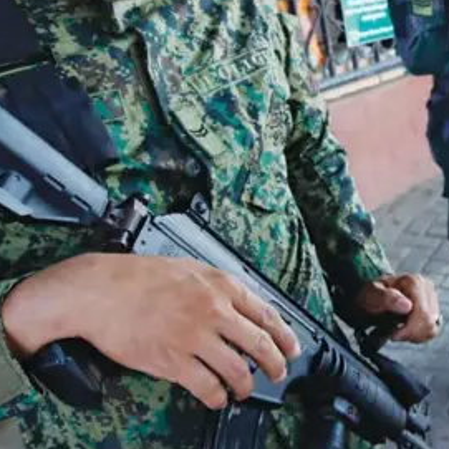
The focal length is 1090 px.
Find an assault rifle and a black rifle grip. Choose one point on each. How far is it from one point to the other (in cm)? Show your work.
Assault rifle: at (40, 183), depth ≈ 87.5 cm
Black rifle grip: at (70, 371), depth ≈ 81.1 cm
Gap across the image ≈ 13.9 cm
Depth gap = 87.5 - 81.1 = 6.4 cm
Straight-line distance = sqrt(gap across the image^2 + depth gap^2) = sqrt(13.9^2 + 6.4^2) = 15.3 cm
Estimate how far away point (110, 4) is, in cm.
100.0
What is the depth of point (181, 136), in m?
0.982
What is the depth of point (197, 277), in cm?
81.1
